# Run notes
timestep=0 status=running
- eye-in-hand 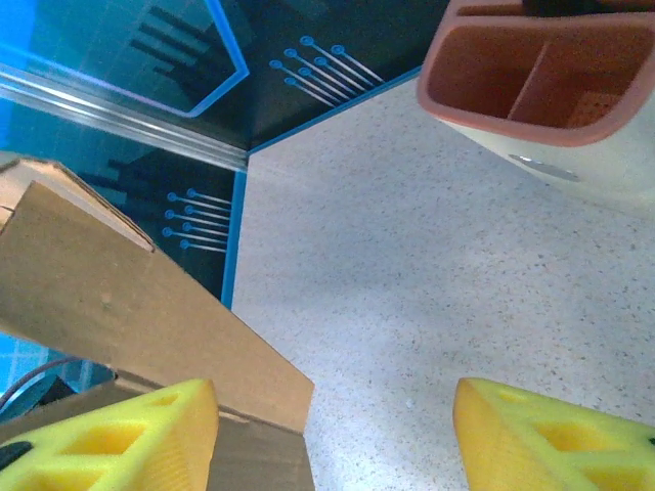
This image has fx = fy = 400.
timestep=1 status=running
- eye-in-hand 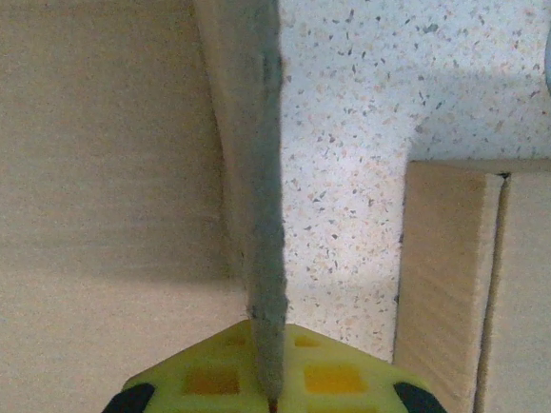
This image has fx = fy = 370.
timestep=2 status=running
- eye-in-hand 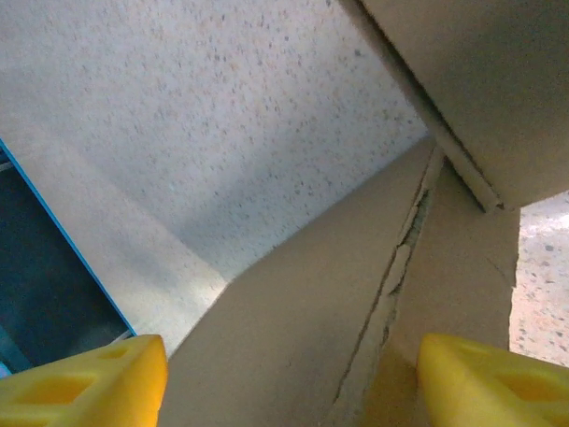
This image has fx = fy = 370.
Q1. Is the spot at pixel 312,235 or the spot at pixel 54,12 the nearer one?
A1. Measured from the camera, the closer of the spot at pixel 312,235 and the spot at pixel 54,12 is the spot at pixel 312,235.

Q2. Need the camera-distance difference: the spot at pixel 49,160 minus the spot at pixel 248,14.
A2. Seen from the camera, the spot at pixel 49,160 lies further off than the spot at pixel 248,14 by about 34.7 cm.

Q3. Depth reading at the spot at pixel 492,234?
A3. The camera's distance to the spot at pixel 492,234 comes out to 16.0 cm.

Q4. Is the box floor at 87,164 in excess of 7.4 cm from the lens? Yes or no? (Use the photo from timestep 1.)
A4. Yes

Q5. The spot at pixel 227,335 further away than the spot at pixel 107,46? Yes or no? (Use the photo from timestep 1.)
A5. No

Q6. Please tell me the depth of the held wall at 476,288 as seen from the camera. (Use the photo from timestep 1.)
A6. The range from the camera to the held wall at 476,288 is 13.5 cm.

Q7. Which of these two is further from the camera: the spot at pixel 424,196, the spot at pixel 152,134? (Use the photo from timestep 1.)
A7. Between the spot at pixel 424,196 and the spot at pixel 152,134, the one lying at greater depth is the spot at pixel 424,196.

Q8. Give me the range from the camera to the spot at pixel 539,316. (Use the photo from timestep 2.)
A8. The estimated depth of the spot at pixel 539,316 from the camera is 20.7 cm.

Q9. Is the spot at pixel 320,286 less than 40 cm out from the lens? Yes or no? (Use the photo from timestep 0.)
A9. No

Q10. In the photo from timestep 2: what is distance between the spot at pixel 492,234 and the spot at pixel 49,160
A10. From the spot at pixel 492,234 to the spot at pixel 49,160 it is 63.2 cm.

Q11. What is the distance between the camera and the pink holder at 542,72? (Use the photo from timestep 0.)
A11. Measured from the camera, the pink holder at 542,72 is 21.9 cm away.

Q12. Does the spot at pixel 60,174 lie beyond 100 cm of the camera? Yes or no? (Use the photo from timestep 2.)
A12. No

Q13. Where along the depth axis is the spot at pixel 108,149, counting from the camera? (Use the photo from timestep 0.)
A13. Along the camera's viewing axis, the spot at pixel 108,149 is 75.0 cm out.

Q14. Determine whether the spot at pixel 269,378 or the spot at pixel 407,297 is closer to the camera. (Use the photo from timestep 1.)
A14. The nearer to the camera, of the spot at pixel 269,378 and the spot at pixel 407,297, is the spot at pixel 269,378.

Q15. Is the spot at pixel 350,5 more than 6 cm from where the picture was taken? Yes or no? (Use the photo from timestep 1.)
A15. Yes

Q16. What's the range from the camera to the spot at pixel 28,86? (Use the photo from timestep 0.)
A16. The camera sees the spot at pixel 28,86 at a depth of 65.5 cm.

